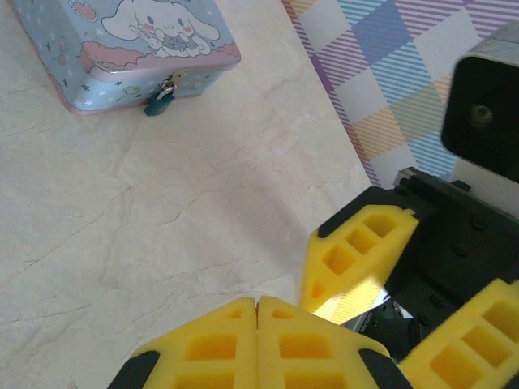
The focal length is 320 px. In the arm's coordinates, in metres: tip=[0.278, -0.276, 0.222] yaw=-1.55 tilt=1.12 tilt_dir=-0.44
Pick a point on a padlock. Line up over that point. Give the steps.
Padlock: pixel (159, 100)
Spot straight below the gripper: (64, 342)
Error right in the image ~ 0.023 m
Error up in the image ~ 0.221 m
Image right, in the arm's axes = (cos(yaw), sin(yaw)) = (cos(-1.55), sin(-1.55)) = (0.021, -1.000)
Image up, in the arm's axes = (-sin(yaw), cos(yaw)) = (1.000, 0.021)
Move = error right * image right + error up * image up = 0.023 * (0.021, -1.000) + 0.221 * (1.000, 0.021) = (0.221, -0.018) m
Goal = tip + move = (0.278, -0.276) + (0.221, -0.018) = (0.499, -0.294) m
Length of the move = sqrt(0.221**2 + (-0.018)**2) = 0.222 m
Lined up to begin with (within 0.02 m)? 0.222 >= 0.02, so no
